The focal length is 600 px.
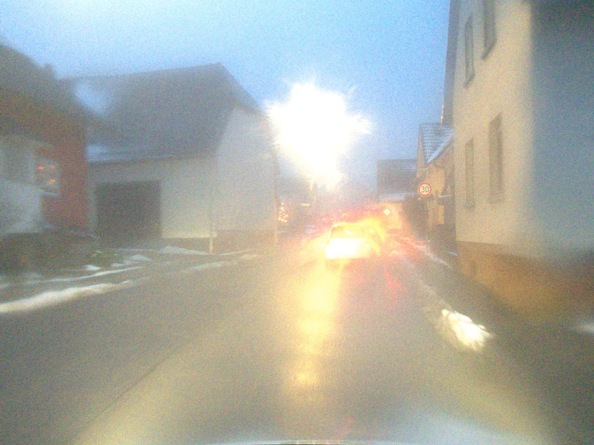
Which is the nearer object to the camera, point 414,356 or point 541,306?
point 414,356

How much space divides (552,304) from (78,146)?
18.8 metres

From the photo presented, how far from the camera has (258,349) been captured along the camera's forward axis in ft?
23.3

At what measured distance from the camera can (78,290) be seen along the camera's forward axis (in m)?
12.4

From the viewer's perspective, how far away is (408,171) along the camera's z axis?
25.3 meters

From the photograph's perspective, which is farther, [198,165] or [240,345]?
[198,165]

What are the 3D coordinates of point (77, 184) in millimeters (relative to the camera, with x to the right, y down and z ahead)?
(-8133, -1352, 22144)

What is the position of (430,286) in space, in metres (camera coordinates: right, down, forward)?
(2.78, 1.28, 12.51)

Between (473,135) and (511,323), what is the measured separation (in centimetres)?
628

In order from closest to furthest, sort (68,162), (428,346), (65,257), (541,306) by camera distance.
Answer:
(428,346), (541,306), (65,257), (68,162)

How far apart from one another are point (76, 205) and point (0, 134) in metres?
7.03

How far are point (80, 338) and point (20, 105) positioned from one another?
13.4m

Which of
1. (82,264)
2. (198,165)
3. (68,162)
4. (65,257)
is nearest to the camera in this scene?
(65,257)

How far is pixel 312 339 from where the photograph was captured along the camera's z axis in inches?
310

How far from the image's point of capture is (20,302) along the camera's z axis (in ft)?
33.7

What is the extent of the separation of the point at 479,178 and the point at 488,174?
3.22ft

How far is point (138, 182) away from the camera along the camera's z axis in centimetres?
2924

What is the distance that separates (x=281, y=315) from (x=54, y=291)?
5.07 m

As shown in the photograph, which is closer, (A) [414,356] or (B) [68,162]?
(A) [414,356]

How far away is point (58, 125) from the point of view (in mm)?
20966

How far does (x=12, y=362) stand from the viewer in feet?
20.7

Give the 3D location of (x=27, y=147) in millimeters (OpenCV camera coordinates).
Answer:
(-7543, -2011, 16762)

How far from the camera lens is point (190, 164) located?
28.2 m
